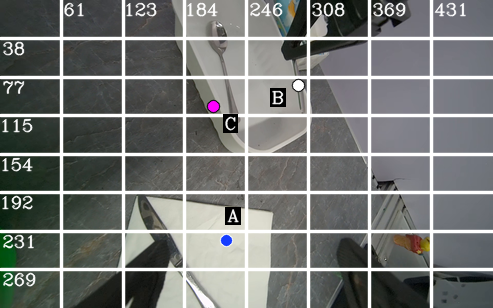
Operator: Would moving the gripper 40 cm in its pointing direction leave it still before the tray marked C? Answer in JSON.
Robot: {"estimate": false}
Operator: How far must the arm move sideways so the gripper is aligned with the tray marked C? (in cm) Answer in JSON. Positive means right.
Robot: {"right_cm": -4.5}
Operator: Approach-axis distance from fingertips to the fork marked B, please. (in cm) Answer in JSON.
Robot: {"estimate_cm": 24.6}
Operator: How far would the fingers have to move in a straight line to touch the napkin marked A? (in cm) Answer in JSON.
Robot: {"estimate_cm": 16.9}
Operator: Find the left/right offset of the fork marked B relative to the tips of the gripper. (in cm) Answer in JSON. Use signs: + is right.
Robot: {"right_cm": 8.8}
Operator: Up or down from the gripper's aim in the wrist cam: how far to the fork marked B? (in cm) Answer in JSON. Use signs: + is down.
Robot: {"down_cm": -5.0}
